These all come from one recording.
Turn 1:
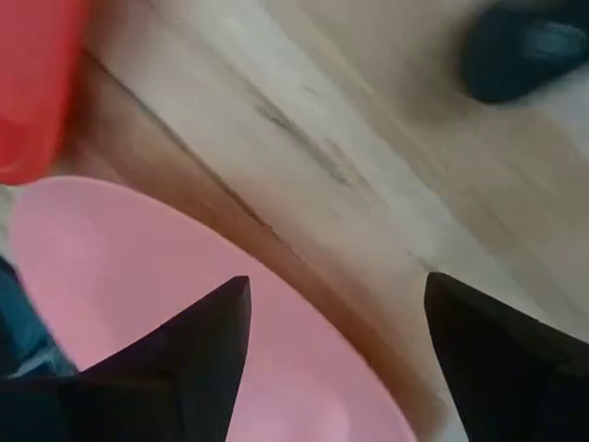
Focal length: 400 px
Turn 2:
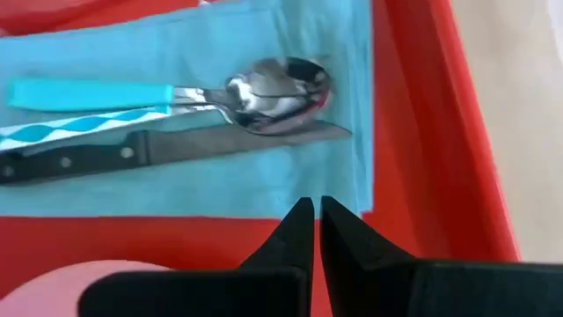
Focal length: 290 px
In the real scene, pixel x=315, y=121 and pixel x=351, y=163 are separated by 2.9 cm, point to point.
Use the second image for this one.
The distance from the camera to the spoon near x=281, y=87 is 15.0 cm.
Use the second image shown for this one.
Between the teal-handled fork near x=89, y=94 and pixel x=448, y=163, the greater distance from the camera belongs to the teal-handled fork near x=89, y=94.
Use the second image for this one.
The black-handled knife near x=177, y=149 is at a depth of 16.0 cm.
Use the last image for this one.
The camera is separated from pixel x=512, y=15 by 14.4 cm.
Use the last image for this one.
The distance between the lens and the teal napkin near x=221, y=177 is 15.9 cm.
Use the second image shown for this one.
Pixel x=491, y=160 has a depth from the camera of 12.6 cm.
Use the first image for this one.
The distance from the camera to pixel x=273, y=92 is 11.5 cm.
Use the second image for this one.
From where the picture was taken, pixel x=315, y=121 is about 15.0 cm away.
